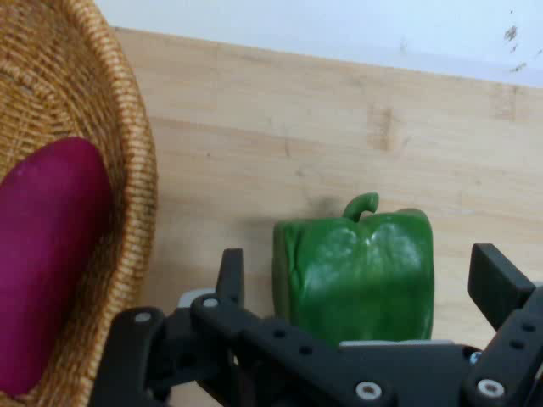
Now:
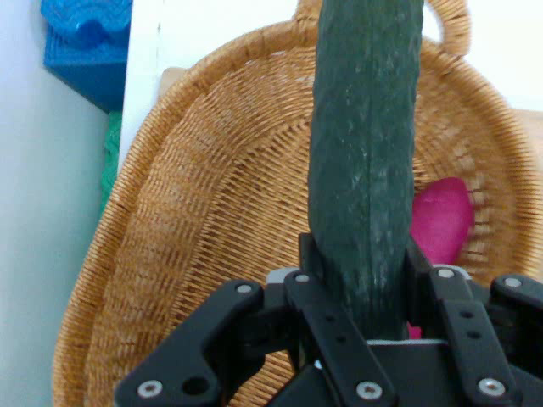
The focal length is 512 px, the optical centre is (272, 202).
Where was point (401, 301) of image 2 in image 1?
out of view
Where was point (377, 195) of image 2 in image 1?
out of view
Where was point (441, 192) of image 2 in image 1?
[47, 161]
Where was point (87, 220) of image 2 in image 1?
out of view
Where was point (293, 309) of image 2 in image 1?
on the gripper
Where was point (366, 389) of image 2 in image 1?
on the gripper
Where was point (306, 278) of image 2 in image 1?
on the gripper
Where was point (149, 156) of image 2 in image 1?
out of view
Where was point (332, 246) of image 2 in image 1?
out of view
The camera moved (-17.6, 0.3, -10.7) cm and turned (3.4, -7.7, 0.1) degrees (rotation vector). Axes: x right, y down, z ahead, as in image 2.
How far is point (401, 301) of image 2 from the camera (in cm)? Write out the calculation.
Match in image 1: out of view, so can't triangulate
Depth by eye ≈ 16.4 cm
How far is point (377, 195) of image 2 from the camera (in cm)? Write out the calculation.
Match in image 1: out of view, so can't triangulate
Depth by eye ≈ 16.1 cm
